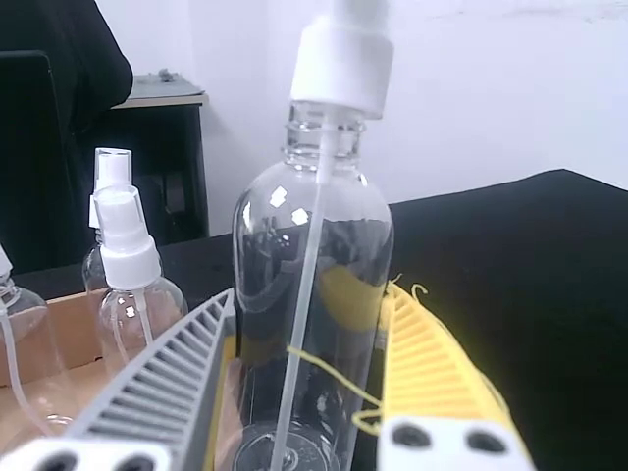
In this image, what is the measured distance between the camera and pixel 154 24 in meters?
1.517

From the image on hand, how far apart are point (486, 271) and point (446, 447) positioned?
1.400 feet

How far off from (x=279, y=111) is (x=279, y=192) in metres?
1.538

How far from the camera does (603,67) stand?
2.278ft

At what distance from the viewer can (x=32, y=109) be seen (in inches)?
21.71

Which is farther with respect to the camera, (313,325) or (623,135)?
(623,135)

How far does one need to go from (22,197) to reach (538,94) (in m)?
0.818

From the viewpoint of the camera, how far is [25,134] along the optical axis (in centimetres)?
55.6

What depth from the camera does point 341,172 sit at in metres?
0.105

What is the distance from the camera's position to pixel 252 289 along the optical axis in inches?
4.40

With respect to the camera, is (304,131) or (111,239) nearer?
(304,131)

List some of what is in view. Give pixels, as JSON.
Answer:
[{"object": "clear bottle", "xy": [314, 226]}]

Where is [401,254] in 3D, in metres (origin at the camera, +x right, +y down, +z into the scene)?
(0.111, 0.028, 0.497)

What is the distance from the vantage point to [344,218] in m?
0.105

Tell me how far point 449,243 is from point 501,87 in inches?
17.69

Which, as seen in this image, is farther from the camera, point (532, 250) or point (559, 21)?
point (559, 21)

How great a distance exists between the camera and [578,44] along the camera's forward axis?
2.340ft

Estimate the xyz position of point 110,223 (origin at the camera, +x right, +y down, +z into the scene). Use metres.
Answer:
(-0.089, -0.003, 0.208)
